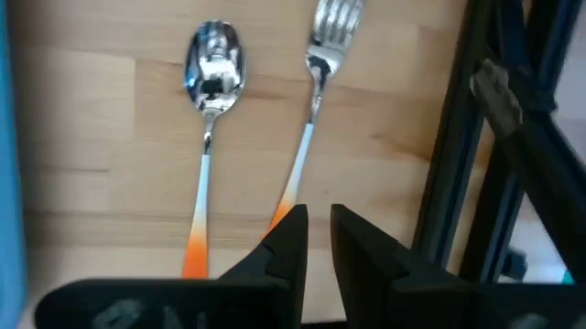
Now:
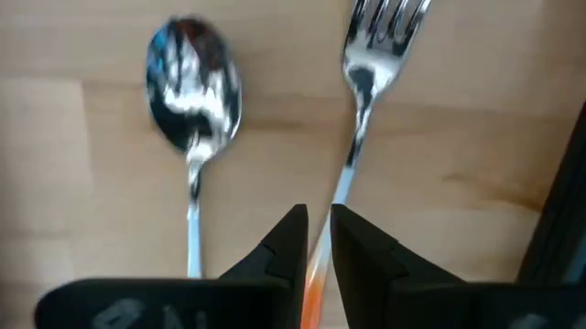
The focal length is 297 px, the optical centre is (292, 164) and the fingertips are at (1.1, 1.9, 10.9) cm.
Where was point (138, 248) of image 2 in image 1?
[161, 183]
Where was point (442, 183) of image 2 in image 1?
[369, 140]
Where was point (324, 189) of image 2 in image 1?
[293, 141]
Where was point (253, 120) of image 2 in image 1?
[248, 91]
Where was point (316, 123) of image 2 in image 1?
[289, 95]
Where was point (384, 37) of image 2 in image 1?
[332, 42]
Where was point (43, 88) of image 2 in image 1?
[109, 61]
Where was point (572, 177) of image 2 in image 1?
[444, 137]
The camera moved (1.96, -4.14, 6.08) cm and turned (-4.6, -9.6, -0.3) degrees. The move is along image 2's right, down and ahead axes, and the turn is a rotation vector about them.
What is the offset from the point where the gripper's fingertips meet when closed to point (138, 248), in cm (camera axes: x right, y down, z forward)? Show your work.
Match in image 1: (161, 183)
Lens distortion: small
With the camera's turn undone = (161, 183) rotated by (4.6, 9.6, 0.3) degrees = (217, 158)
Shift in y = 158 - 248 = -90 px
Pixels from centre = 158 - 164 = -6 px
Depth = (focal length * move down - pixels from centre * move ahead) / shift = (297 * (-4.14) - (-6) * 6.08) / (-90) = (-1229.58 - (-36.48)) / (-90) = -1193.1 / (-90) = 13.3 cm
Right of the camera = (x - centre x) * depth / focal length = (138 - 292) * 13.3 / 297 = -6.9 cm
Down from the camera = (y - centre y) * depth / focal length = (248 - 164) * 13.3 / 297 = 3.8 cm
From the fingertips = (right, down, depth) - fingertips = (-6.9, 3.8, 13.3) - (1.1, 1.9, 10.9) = (-8.0, 1.9, 2.4) cm
Between the fingers? no
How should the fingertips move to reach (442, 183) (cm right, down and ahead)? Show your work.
Match in image 1: (369, 140)
Lens distortion: small
With the camera's turn undone = (369, 140) rotated by (4.6, 9.6, 0.3) degrees = (426, 114)
Shift in y = 114 - 183 = -69 px
Pixels from centre = 114 - 164 = -50 px
Depth = (focal length * move down - pixels from centre * move ahead) / shift = (297 * (-4.14) - (-50) * 6.08) / (-69) = (-1229.58 - (-304)) / (-69) = -925.58 / (-69) = 13.4 cm
Right of the camera = (x - centre x) * depth / focal length = (442 - 292) * 13.4 / 297 = 6.8 cm
Down from the camera = (y - centre y) * depth / focal length = (183 - 164) * 13.4 / 297 = 0.9 cm
From the fingertips = (right, down, depth) - fingertips = (6.8, 0.9, 13.4) - (1.1, 1.9, 10.9) = (5.7, -1.0, 2.5) cm
Between the fingers? no
